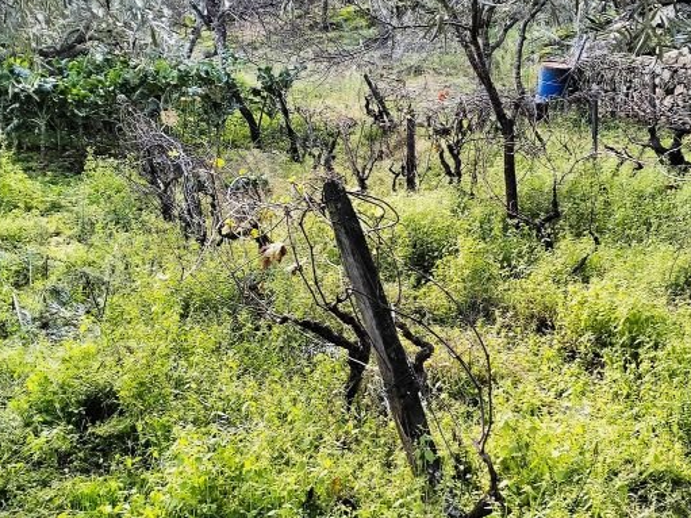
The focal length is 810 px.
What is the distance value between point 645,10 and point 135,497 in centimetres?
259

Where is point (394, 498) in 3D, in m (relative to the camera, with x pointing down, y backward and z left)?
(0.94, -3.18, -0.19)

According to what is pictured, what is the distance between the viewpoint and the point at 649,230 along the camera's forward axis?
19.0 feet

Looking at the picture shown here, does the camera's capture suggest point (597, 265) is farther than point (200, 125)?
No

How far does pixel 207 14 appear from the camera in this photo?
12043 millimetres

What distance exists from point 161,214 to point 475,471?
13.5ft

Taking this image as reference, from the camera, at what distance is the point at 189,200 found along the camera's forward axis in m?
6.14

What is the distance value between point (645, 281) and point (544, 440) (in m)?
1.93

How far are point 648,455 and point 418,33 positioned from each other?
28.2 ft

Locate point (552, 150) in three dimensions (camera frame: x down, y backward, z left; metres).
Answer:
(-1.10, -8.06, -2.10)

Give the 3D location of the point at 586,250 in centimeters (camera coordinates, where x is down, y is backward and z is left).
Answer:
(-6, -543, -165)

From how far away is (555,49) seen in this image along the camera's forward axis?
11.0 meters

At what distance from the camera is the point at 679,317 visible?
4339 millimetres

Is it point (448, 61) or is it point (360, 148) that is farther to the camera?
point (448, 61)

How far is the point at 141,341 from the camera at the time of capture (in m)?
4.42

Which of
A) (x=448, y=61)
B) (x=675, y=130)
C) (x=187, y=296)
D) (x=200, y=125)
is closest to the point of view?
(x=187, y=296)

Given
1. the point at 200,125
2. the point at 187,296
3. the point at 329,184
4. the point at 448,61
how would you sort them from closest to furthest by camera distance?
the point at 329,184
the point at 187,296
the point at 200,125
the point at 448,61

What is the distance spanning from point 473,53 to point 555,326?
256 cm

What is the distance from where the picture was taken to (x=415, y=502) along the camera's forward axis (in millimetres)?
3096

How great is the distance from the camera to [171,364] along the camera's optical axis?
4.22 meters

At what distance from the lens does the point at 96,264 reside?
227 inches

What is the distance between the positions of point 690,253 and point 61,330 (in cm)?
399
